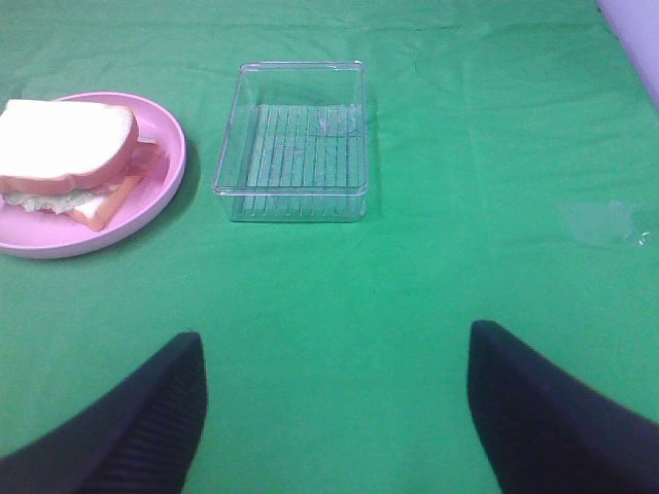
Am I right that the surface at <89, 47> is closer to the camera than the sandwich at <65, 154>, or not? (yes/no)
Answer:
No
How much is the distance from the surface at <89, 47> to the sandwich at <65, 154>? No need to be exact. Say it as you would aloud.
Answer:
Twenty-eight centimetres
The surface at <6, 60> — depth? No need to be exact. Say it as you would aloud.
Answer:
Sixty-four centimetres
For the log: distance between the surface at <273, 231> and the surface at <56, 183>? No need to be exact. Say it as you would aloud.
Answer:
Eighteen centimetres
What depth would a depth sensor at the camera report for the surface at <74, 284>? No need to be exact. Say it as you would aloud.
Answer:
Forty-two centimetres
